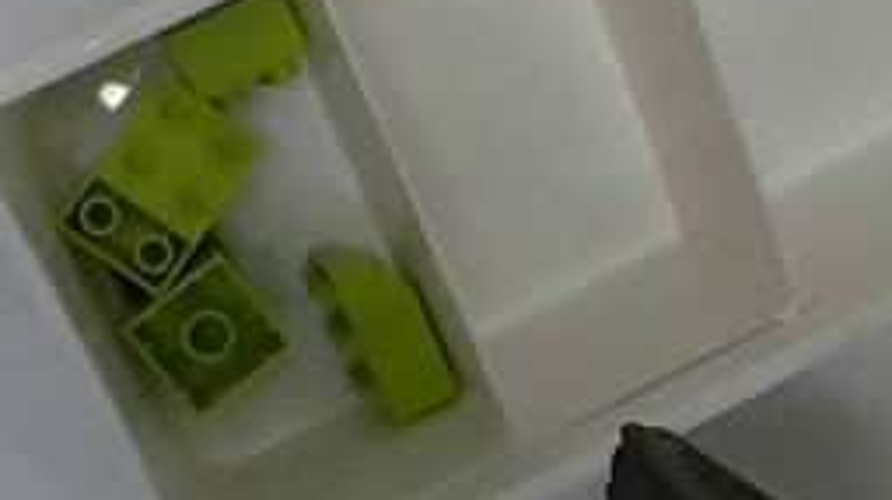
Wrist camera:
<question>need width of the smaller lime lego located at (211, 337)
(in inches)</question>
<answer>1.2 inches</answer>
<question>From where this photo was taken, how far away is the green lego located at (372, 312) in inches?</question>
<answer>14.5 inches</answer>
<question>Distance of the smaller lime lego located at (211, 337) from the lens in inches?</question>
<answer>14.1 inches</answer>
